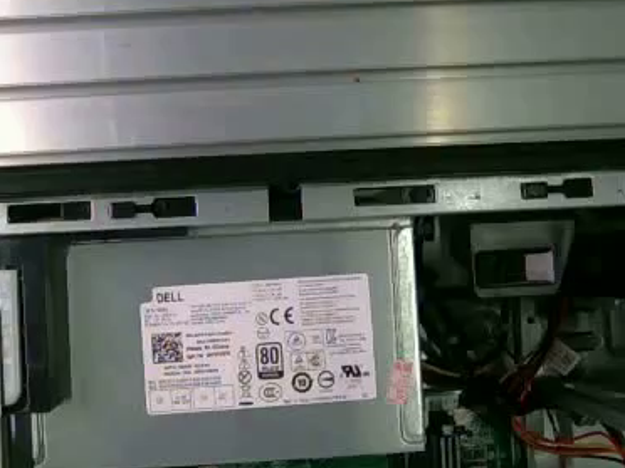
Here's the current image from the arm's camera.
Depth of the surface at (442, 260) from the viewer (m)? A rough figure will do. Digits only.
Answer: 0.39
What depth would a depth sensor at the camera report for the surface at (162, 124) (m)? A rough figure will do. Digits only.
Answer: 0.38
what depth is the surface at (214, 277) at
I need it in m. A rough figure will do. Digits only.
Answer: 0.22
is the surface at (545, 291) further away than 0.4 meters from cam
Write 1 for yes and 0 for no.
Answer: 0
